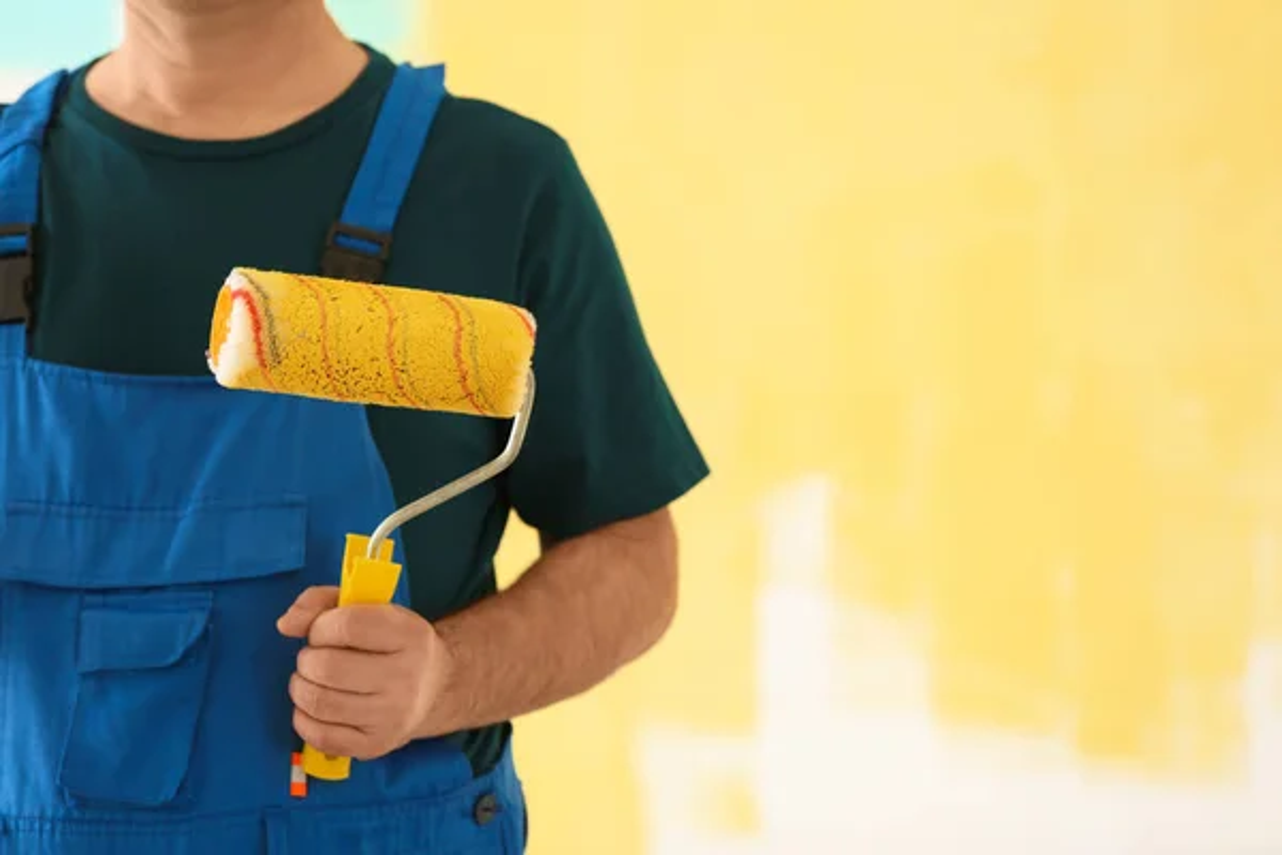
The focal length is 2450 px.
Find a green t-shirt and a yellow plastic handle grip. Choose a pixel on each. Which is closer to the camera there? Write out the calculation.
Green t-shirt: at (449, 238), depth ≈ 150.6 cm
Yellow plastic handle grip: at (355, 593), depth ≈ 134.9 cm
Comparison: 134.9 < 150.6
Closer to the camera: yellow plastic handle grip
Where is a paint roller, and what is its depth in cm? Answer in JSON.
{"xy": [383, 375], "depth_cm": 127.2}
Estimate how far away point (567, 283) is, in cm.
154.0
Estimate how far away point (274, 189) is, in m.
1.509
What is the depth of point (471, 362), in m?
1.287
